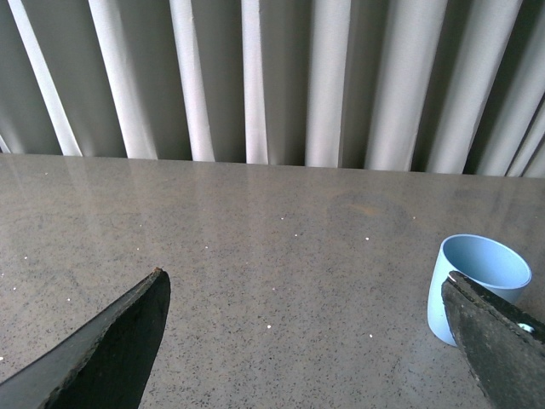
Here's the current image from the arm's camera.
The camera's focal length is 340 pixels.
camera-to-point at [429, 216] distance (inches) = 22.7
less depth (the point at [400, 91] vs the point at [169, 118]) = point at [400, 91]
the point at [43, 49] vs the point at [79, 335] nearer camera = point at [79, 335]
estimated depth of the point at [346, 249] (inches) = 19.6
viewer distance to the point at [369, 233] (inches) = 20.9
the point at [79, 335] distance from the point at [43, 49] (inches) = 29.9
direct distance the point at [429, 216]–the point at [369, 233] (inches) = 5.0
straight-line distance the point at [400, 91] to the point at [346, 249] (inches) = 13.0
